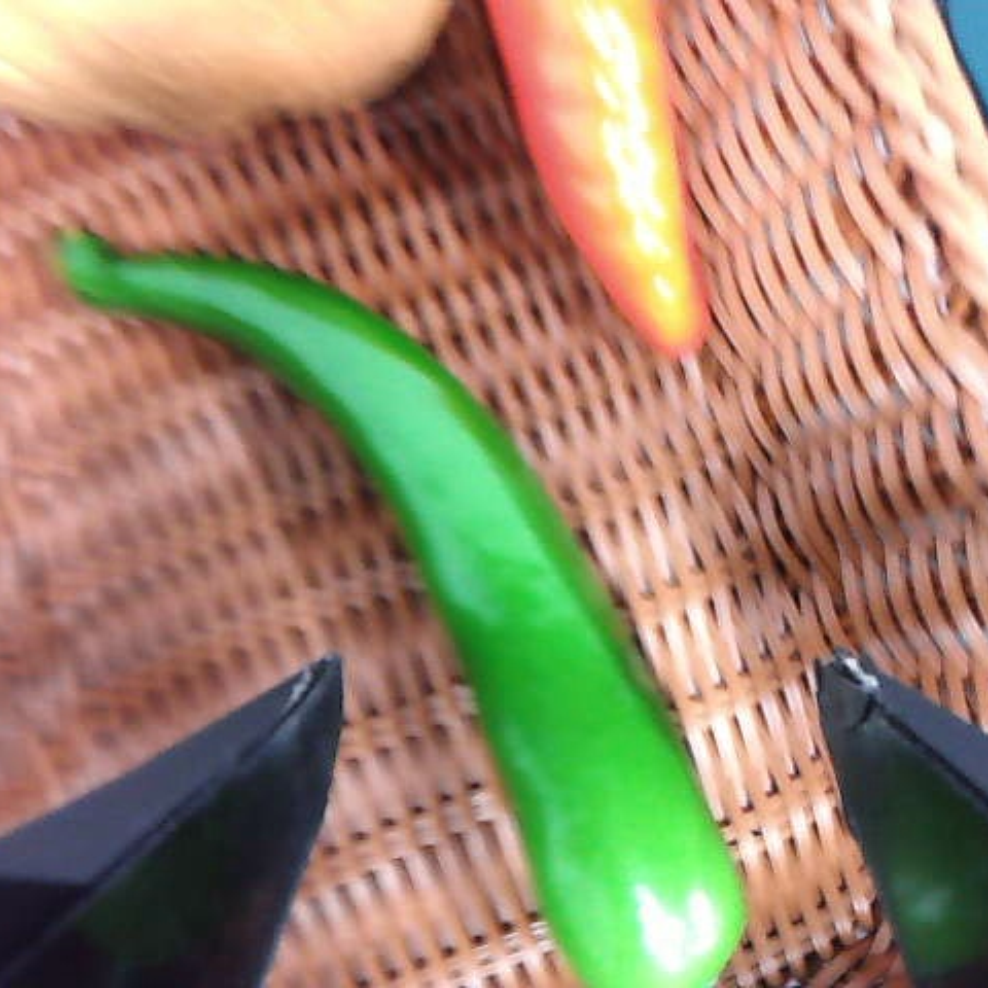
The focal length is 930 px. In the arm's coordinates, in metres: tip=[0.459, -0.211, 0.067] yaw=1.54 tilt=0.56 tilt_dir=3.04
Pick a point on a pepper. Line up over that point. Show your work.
Pepper: at (585, 60)
Going straight down, the gripper lands at: (582, 684)
Offset right in the image ~ 0.001 m
Offset up in the image ~ 0.098 m
Image right, in the arm's axes = (cos(yaw), sin(yaw)) = (cos(1.54), sin(1.54)) = (0.031, 1.000)
Image up, in the arm's axes = (-sin(yaw), cos(yaw)) = (-1.000, 0.031)
Move = offset right * image right + offset up * image up = 0.001 * (0.031, 1.000) + 0.098 * (-1.000, 0.031) = (-0.098, 0.004) m
Goal = tip + move = (0.459, -0.211) + (-0.098, 0.004) = (0.361, -0.207) m
Distance to move = sqrt((-0.098)**2 + 0.004**2) = 0.098 m
Lined up before moving (within 0.02 m)? 0.098 >= 0.02, so no
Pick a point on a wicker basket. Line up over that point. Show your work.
Wicker basket: at (892, 468)
Going straight down, the gripper lands at: (582, 684)
Offset right in the image ~ 0.048 m
Offset up in the image ~ 0.032 m
Image right, in the arm's axes = (cos(yaw), sin(yaw)) = (cos(1.54), sin(1.54)) = (0.031, 1.000)
Image up, in the arm's axes = (-sin(yaw), cos(yaw)) = (-1.000, 0.031)
Move = offset right * image right + offset up * image up = 0.048 * (0.031, 1.000) + 0.032 * (-1.000, 0.031) = (-0.031, 0.049) m
Goal = tip + move = (0.459, -0.211) + (-0.031, 0.049) = (0.428, -0.162) m
Distance to move = sqrt((-0.031)**2 + 0.049**2) = 0.058 m
Lined up before moving (within 0.02 m)? 0.058 >= 0.02, so no
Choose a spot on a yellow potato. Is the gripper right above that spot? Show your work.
Yellow potato: at (173, 66)
Going straight down, the gripper lands at: (582, 684)
Offset right in the image ~ -0.063 m
Offset up in the image ~ 0.093 m
Image right, in the arm's axes = (cos(yaw), sin(yaw)) = (cos(1.54), sin(1.54)) = (0.031, 1.000)
Image up, in the arm's axes = (-sin(yaw), cos(yaw)) = (-1.000, 0.031)
Move = offset right * image right + offset up * image up = -0.063 * (0.031, 1.000) + 0.093 * (-1.000, 0.031) = (-0.095, -0.060) m
Goal = tip + move = (0.459, -0.211) + (-0.095, -0.060) = (0.364, -0.271) m
Distance to move = sqrt((-0.095)**2 + (-0.060)**2) = 0.112 m
Lined up (within 0.02 m)? 0.112 >= 0.02, so no
